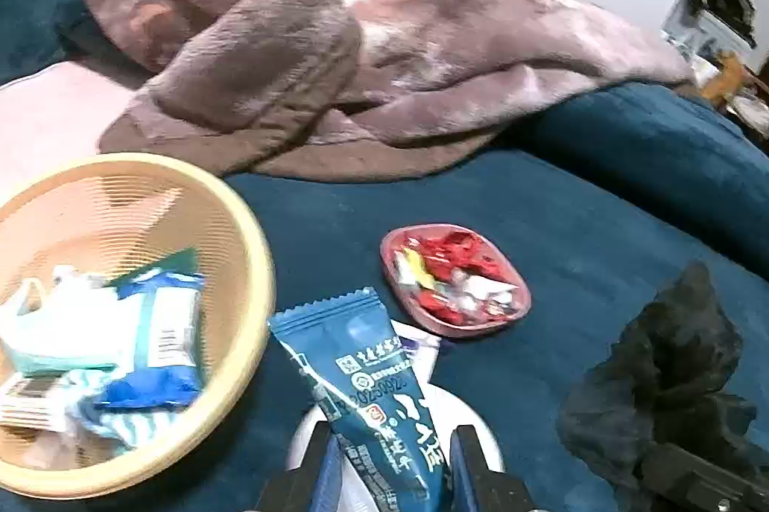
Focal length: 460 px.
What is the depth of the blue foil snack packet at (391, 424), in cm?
12.2
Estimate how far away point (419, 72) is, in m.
0.579
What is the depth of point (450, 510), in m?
0.110
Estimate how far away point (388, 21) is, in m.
0.538
